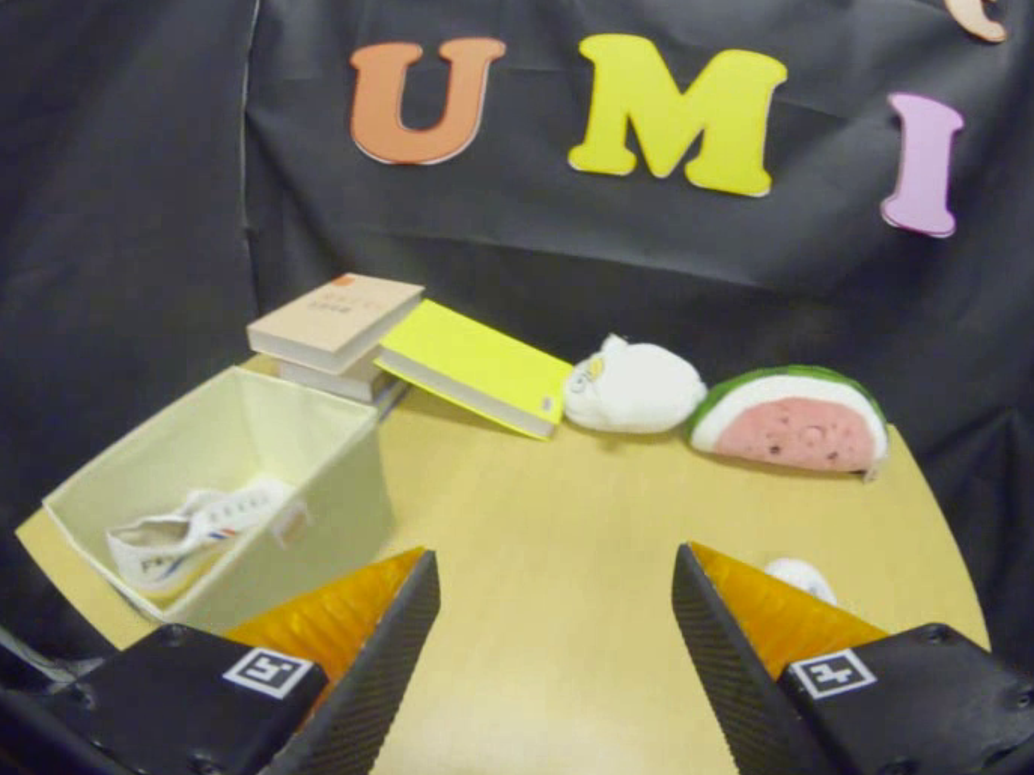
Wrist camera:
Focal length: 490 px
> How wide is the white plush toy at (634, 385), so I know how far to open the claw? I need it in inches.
About 7.3 inches.
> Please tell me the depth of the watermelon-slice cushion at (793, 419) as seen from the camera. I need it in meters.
About 0.595 meters.
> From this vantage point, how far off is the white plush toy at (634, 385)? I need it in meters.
About 0.642 meters.
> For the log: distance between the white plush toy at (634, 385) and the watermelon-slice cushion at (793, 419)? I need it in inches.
About 8.9 inches.
